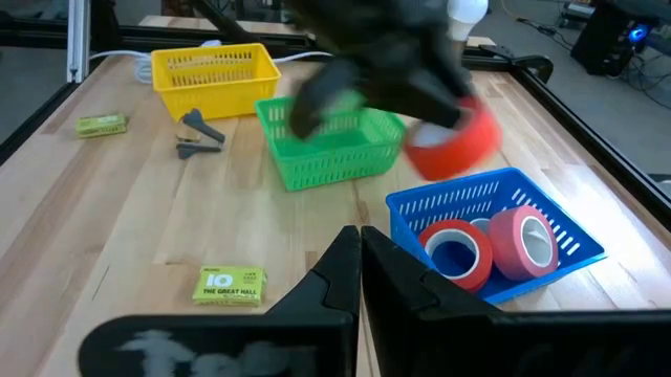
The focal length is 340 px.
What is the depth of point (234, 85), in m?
0.429
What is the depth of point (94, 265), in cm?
28.6
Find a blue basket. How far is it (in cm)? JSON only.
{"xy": [469, 198], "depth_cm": 34.0}
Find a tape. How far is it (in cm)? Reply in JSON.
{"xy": [522, 240], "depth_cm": 27.6}
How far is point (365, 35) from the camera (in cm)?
21.6
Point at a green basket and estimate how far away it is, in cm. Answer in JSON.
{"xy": [350, 152], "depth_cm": 34.8}
